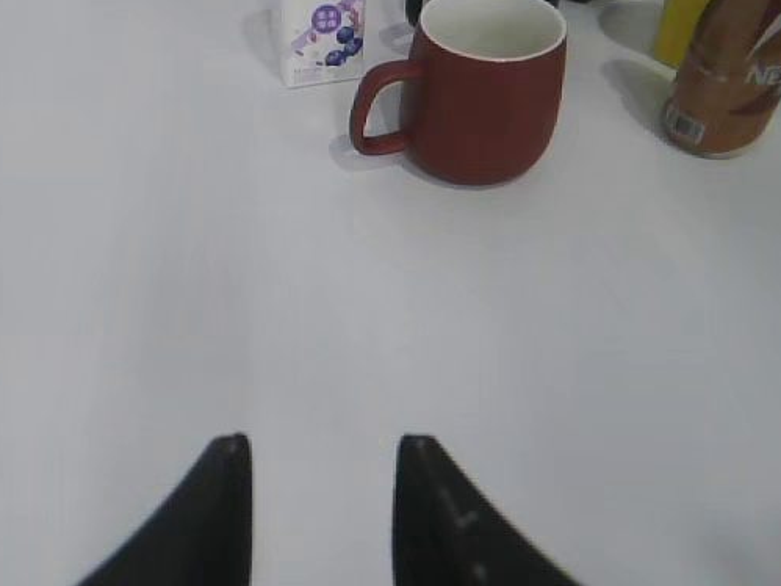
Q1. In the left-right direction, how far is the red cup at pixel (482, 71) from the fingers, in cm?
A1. Roughly 9 cm right for the red cup at pixel (482, 71).

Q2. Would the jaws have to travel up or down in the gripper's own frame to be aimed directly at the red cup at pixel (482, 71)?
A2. For pointing at the red cup at pixel (482, 71), the required vertical shift in the gripper's frame is up.

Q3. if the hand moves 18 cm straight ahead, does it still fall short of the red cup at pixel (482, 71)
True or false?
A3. true

